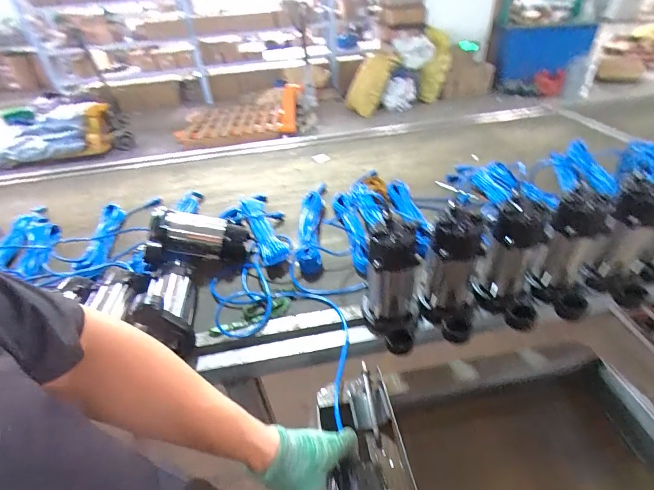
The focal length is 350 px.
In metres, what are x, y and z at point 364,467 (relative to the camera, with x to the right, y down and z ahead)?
(0.052, 0.302, 0.470)

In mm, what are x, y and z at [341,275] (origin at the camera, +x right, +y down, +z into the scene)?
(39, 80, 923)

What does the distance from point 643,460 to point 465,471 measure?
303mm

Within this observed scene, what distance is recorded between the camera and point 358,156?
4.898 ft

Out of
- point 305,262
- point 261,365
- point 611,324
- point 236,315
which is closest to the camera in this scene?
point 261,365

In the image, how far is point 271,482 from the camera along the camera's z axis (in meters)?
0.406

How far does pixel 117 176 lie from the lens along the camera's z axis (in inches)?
62.11

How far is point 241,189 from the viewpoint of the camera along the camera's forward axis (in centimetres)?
136.7

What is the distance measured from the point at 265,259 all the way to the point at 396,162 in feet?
2.479

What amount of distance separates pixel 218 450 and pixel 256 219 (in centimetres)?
73.9

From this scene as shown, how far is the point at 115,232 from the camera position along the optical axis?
3.465 ft

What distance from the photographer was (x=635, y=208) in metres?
0.705

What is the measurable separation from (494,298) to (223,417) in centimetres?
59.4

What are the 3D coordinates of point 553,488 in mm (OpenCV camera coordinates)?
(426, 459, 652)

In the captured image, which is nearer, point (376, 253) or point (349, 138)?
point (376, 253)

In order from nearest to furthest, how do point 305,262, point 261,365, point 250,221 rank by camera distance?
point 261,365 → point 305,262 → point 250,221

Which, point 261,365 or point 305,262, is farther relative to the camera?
point 305,262

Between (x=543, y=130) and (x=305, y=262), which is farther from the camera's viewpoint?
(x=543, y=130)

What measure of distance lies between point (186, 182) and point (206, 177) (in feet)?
0.271

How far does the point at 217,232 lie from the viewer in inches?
36.80

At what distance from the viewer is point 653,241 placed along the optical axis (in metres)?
0.747

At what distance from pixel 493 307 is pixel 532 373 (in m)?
0.141

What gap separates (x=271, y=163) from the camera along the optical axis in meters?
1.497
